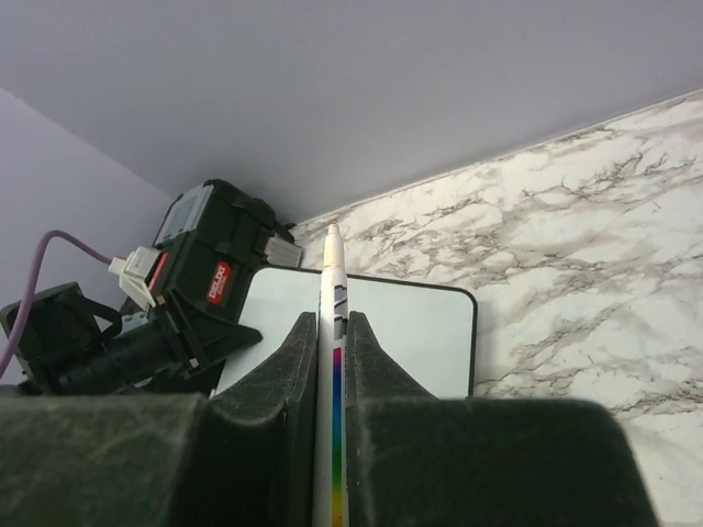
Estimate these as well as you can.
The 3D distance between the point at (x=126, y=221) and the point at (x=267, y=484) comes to 92cm.
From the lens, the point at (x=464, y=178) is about 71cm away.
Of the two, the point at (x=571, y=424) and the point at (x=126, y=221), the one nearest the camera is the point at (x=571, y=424).
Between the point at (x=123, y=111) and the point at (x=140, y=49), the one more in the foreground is the point at (x=140, y=49).
